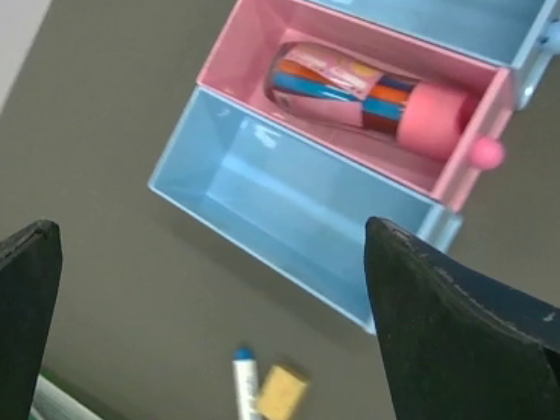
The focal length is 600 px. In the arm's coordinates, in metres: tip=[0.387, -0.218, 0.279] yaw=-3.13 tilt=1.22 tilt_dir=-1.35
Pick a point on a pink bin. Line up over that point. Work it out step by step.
Pink bin: pixel (266, 18)
Spot straight below the gripper: (421, 293)
Error right in the image ≈ -0.075 m
Error up in the image ≈ 0.185 m
Image right, in the arm's axes = (cos(yaw), sin(yaw)) = (cos(-3.13), sin(-3.13)) = (-1.000, -0.012)
Image up, in the arm's axes = (-sin(yaw), cos(yaw)) = (0.012, -1.000)
Move = error right × image right + error up × image up = -0.075 × (-1.000, -0.012) + 0.185 × (0.012, -1.000) = (0.077, -0.184) m
Goal = tip + move = (0.387, -0.218) + (0.077, -0.184) = (0.464, -0.402) m
Distance to move = √(0.077² + (-0.184)²) = 0.199 m
Lined up before the move (within 0.02 m)? 0.199 ≥ 0.02, so no
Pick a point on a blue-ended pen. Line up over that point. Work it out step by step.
Blue-ended pen: pixel (246, 369)
Spot straight below the gripper: (421, 293)
Error right in the image ≈ -0.115 m
Error up in the image ≈ -0.046 m
Image right, in the arm's axes = (cos(yaw), sin(yaw)) = (cos(-3.13), sin(-3.13)) = (-1.000, -0.012)
Image up, in the arm's axes = (-sin(yaw), cos(yaw)) = (0.012, -1.000)
Move = error right × image right + error up × image up = -0.115 × (-1.000, -0.012) + (-0.046) × (0.012, -1.000) = (0.114, 0.047) m
Goal = tip + move = (0.387, -0.218) + (0.114, 0.047) = (0.501, -0.171) m
Distance to move = √(0.114² + 0.047²) = 0.123 m
Lined up before the move (within 0.02 m)? 0.123 ≥ 0.02, so no
